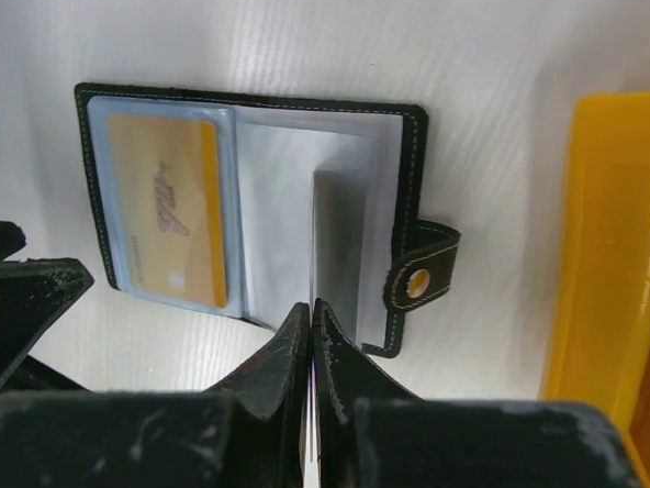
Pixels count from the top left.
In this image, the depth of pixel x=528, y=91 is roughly 5.4 inches.
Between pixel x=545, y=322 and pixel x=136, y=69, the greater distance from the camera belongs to pixel x=136, y=69.
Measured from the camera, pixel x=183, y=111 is 6.8 inches away.
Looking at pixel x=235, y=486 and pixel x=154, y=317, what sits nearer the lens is pixel x=235, y=486.
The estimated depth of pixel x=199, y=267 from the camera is 7.8 inches.
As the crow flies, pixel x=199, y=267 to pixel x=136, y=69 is 3.5 inches.
